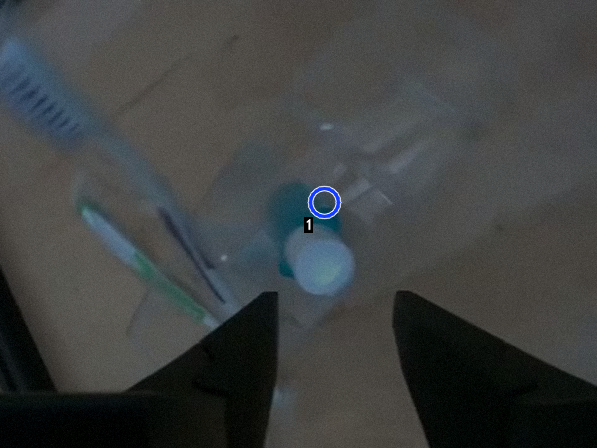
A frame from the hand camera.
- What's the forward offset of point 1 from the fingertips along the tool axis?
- To be level with point 1, the gripper must still advance 5 inches.
